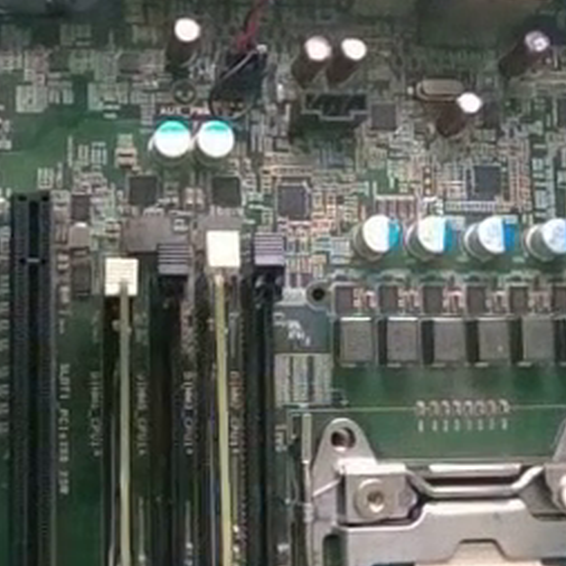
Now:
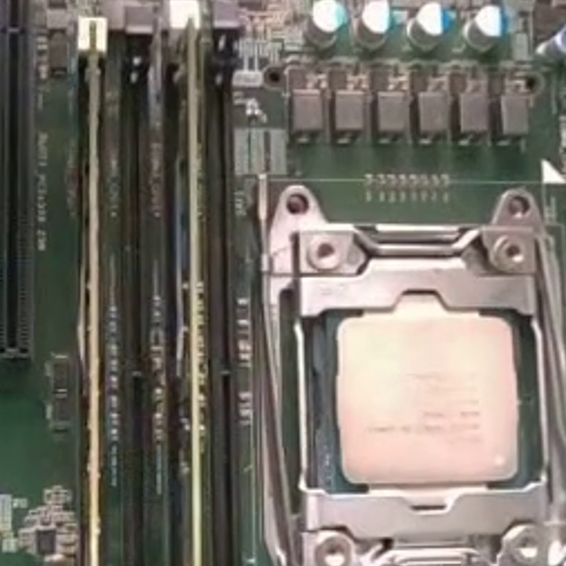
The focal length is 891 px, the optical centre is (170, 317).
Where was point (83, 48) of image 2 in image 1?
[112, 291]
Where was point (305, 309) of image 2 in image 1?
[352, 564]
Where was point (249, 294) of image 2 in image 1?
[289, 538]
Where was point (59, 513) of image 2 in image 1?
out of view
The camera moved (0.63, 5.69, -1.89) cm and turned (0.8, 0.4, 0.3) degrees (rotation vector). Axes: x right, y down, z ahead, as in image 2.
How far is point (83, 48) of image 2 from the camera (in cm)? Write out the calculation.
Match in image 1: (112, 291)
Lens distortion: small
With the camera's turn undone = (112, 291) rotated by (-0.8, -0.4, -0.3) degrees = (106, 304)
Shift in y = 304 - 48 = 256 px
Pixels from centre = 304 - 317 = -13 px
Depth = (focal length * move down - pixels from centre * move ahead) / shift = (891 * 5.69 - (-13) * (-1.89)) / 256 = (5069.79 - 24.57) / 256 = 5045.22 / 256 = 19.7 cm
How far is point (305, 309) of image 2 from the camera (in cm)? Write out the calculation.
Match in image 1: (352, 564)
Lens distortion: small
With the camera's turn undone = (352, 564) rotated by (-0.8, -0.4, -0.3) degrees = (348, 576)
Shift in y = 576 - 309 = 267 px
Pixels from centre = 576 - 317 = 259 px
Depth = (focal length * move down - pixels from centre * move ahead) / shift = (891 * 5.69 - 259 * (-1.89)) / 267 = (5069.79 - (-489.51)) / 267 = 5559.3 / 267 = 20.8 cm
